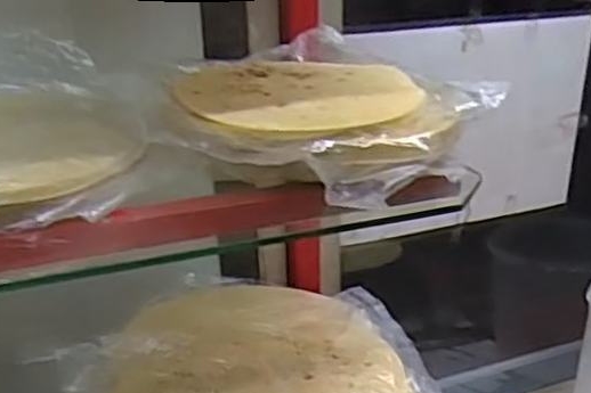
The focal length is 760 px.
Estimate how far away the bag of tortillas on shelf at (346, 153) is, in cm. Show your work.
Edge pixels: (168, 96), (449, 158)
Actual size: about 18.1 cm
Size in the image = sqrt((449 - 168)^2 + (158 - 96)^2) = 288 px
Depth = focal length * actual size / size in the image = 760 * 18.1 / 288 = 47.8 cm
